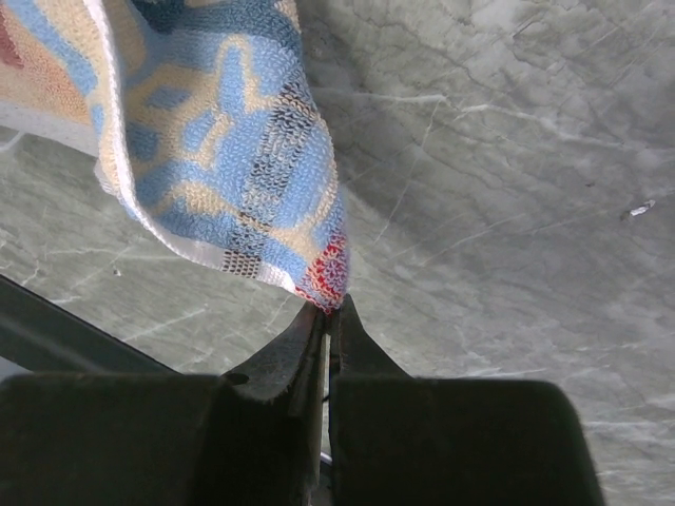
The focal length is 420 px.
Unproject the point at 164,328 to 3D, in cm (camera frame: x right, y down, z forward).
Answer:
(-11.9, 5.1, 27.0)

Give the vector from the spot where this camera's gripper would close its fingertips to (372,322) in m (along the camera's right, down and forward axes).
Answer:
(0.020, 0.019, 0.070)

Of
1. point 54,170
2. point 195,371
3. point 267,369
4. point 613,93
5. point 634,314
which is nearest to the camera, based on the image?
point 267,369

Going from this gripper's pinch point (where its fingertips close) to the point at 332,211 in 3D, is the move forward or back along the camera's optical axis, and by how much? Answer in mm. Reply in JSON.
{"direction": "back", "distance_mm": 22}

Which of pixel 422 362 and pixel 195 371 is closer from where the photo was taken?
pixel 422 362

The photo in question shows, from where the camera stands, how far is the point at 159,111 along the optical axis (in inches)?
5.38

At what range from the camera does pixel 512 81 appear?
0.133 meters

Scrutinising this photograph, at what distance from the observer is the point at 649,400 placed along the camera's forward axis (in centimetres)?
21.0

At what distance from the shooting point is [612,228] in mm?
156

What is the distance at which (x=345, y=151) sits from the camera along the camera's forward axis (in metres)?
0.162

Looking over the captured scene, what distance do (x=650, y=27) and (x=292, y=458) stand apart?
144 mm

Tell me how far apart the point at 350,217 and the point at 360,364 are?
0.104m

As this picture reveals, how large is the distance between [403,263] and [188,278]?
0.403ft

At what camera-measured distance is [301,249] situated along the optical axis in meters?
0.130

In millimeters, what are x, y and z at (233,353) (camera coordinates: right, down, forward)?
(-73, 67, 269)

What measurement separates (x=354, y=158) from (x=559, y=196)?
7.8 centimetres

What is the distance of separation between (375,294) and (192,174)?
0.351 ft

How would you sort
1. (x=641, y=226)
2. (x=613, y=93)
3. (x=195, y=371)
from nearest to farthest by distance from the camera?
(x=613, y=93)
(x=641, y=226)
(x=195, y=371)

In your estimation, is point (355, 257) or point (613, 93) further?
point (355, 257)

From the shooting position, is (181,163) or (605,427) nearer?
(181,163)

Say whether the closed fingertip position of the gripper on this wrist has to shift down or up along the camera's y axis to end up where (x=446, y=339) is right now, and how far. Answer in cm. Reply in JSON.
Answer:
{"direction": "down", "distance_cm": 2.8}

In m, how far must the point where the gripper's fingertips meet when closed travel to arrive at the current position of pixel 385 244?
0.048

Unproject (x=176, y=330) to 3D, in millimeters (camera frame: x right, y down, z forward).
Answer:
(-110, 52, 268)

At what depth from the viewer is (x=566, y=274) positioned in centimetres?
17.4

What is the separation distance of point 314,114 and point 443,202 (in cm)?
6.7

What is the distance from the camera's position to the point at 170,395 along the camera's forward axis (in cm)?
3.3

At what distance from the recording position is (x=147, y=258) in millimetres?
230
